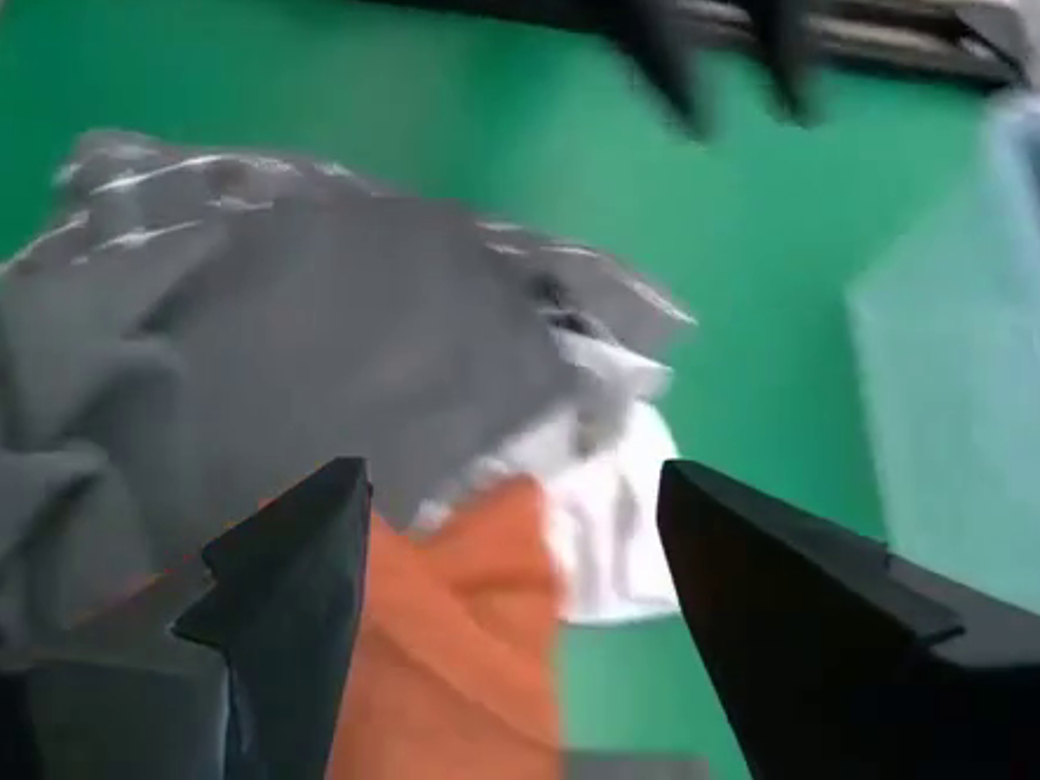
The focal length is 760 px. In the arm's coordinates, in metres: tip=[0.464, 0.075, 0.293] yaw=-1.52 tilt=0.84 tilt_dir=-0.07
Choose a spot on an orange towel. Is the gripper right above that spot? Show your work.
Orange towel: at (449, 701)
Going straight down, the gripper lands at: (426, 628)
Error right in the image ≈ 0.008 m
Error up in the image ≈ -0.020 m
Image right, in the arm's axes = (cos(yaw), sin(yaw)) = (cos(-1.52), sin(-1.52)) = (0.051, -0.999)
Image up, in the arm's axes = (-sin(yaw), cos(yaw)) = (0.999, 0.051)
Move = error right * image right + error up * image up = 0.008 * (0.051, -0.999) + (-0.020) * (0.999, 0.051) = (-0.020, -0.009) m
New position = tip + move = (0.464, 0.075) + (-0.020, -0.009) = (0.444, 0.066) m
Distance to move = sqrt((-0.020)^2 + (-0.009)^2) = 0.022 m
Lined up (within 0.02 m)? 0.022 >= 0.02, so no
